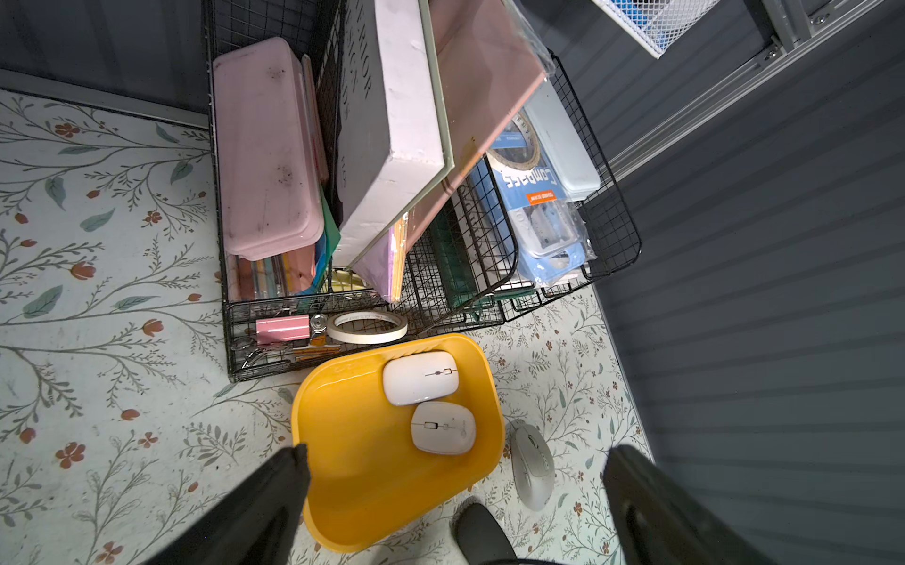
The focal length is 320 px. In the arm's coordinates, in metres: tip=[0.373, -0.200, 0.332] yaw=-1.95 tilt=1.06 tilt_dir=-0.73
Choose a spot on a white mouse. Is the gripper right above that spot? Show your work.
White mouse: at (444, 430)
Going straight down, the gripper lands at: (296, 461)
Error right in the image ~ 0.159 m
Error up in the image ~ 0.032 m
Image right, in the arm's axes = (cos(yaw), sin(yaw)) = (cos(-1.95), sin(-1.95)) = (-0.370, -0.929)
Image up, in the arm's axes = (-sin(yaw), cos(yaw)) = (0.929, -0.370)
Move = error right * image right + error up * image up = 0.159 * (-0.370, -0.929) + 0.032 * (0.929, -0.370) = (-0.029, -0.160) m
New position = tip + move = (0.373, -0.200) + (-0.029, -0.160) = (0.344, -0.360) m
Length of the move = sqrt((-0.029)**2 + (-0.160)**2) = 0.163 m
Lined up (within 0.02 m)? 0.163 >= 0.02, so no
